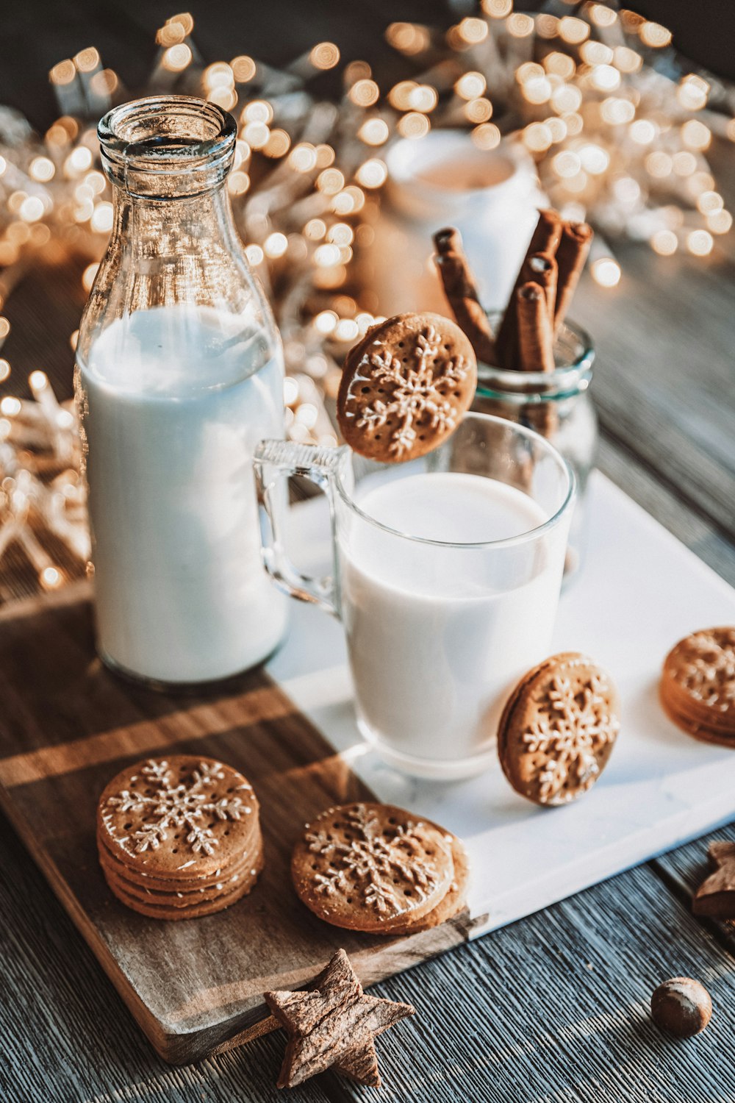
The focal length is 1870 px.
width of the white ceramic jar at 459,203: 0.088 m
width of the gingerbread cookie at 371,867 in scene: 0.057 m
the round cookie at 180,880 end-to-end length: 0.052 m
the glass jar at 176,405_width: 0.074 m
the glass jar at 176,405 measured length: 0.215 m
depth reading for the round cookie at 180,880: 0.650 m
the white ceramic jar at 459,203-the gingerbread cookie at 371,867 closer to camera: the gingerbread cookie
